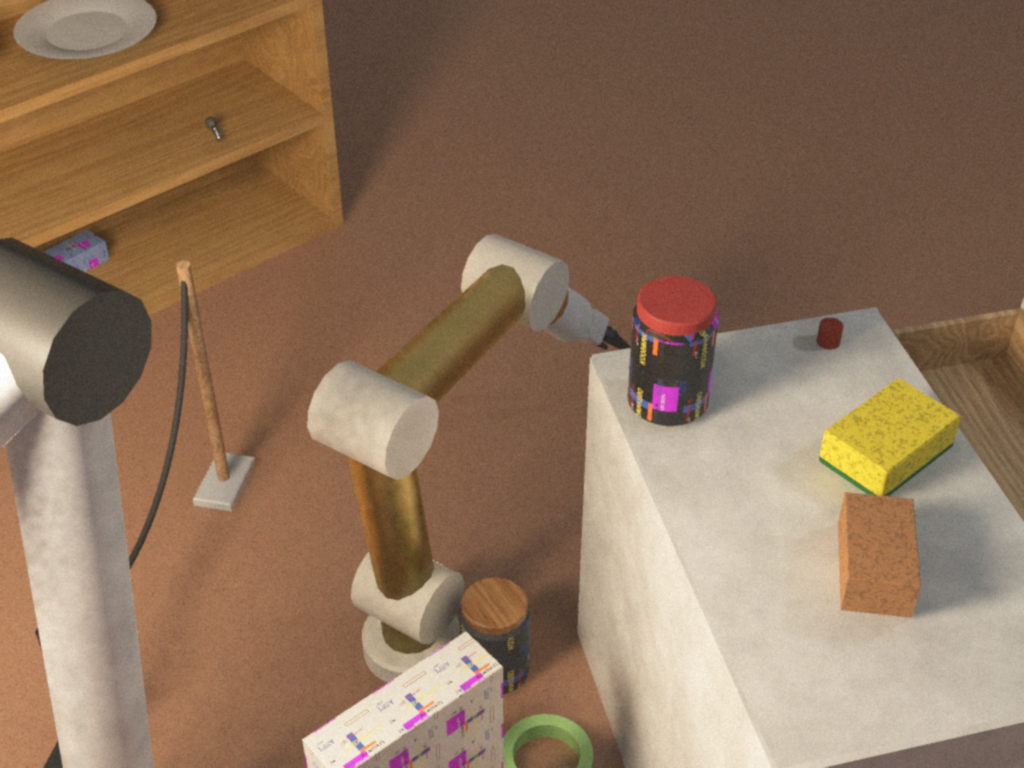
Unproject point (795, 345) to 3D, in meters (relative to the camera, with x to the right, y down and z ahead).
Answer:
(0.292, -0.040, 1.494)

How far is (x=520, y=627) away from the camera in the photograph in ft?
5.40

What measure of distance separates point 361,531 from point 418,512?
0.37 metres

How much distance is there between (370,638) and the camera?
172.9 cm

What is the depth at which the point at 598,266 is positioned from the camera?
232.5 cm

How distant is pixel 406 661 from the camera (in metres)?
1.70

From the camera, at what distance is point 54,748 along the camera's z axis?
5.380 feet

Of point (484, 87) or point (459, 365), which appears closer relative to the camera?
point (459, 365)

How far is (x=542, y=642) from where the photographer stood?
1768 millimetres

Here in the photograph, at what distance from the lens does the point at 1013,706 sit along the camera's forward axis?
3.817ft

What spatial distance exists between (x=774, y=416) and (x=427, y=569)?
17.61 inches

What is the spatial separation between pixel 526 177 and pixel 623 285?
0.34m

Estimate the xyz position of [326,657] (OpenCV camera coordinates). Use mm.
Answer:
(-224, 330, 1752)

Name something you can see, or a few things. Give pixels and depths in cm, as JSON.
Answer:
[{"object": "sponge", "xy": [889, 439], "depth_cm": 133.3}]

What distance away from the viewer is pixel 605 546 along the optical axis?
5.093 feet

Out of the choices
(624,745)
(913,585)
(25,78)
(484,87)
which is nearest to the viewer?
(913,585)

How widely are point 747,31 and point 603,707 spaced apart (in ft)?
5.42
